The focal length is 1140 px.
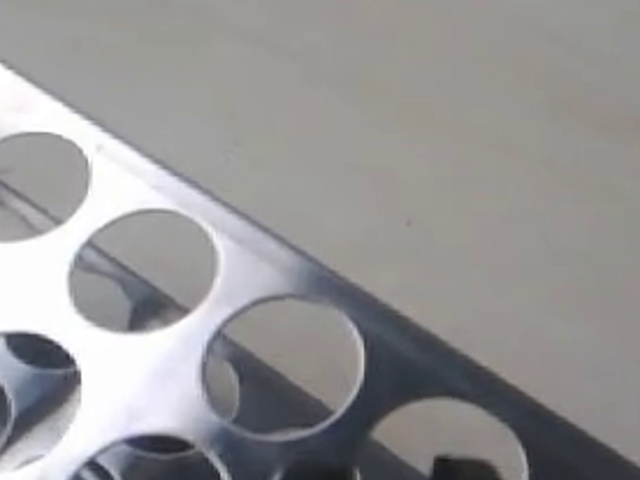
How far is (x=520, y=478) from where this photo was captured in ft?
0.458

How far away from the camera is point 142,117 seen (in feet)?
1.011

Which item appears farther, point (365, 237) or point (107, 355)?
point (365, 237)

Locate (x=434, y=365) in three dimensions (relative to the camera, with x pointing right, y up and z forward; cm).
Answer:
(1.5, -1.6, 14.8)

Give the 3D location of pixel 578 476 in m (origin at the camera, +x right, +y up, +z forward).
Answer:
(0.031, -0.029, 0.136)

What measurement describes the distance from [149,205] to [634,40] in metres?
0.195

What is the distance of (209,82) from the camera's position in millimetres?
317

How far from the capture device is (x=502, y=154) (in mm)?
294

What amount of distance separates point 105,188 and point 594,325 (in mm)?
131

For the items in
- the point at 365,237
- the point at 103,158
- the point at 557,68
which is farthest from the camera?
the point at 557,68

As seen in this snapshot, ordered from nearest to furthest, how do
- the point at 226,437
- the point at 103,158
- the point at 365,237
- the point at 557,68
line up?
the point at 226,437 < the point at 103,158 < the point at 365,237 < the point at 557,68

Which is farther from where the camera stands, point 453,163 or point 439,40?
point 439,40

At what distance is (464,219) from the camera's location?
281mm

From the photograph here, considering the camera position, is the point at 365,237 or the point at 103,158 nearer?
the point at 103,158

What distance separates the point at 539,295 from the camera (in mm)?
265

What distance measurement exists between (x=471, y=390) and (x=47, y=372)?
0.060m

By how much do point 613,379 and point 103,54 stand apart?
0.168 m

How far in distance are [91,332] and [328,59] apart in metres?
0.178

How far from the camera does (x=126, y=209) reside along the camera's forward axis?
0.557 ft

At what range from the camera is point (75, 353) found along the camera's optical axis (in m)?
0.155

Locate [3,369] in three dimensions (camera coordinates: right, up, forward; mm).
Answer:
(-43, -18, 161)

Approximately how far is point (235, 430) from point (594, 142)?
179 mm

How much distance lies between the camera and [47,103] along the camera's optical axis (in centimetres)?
18.4
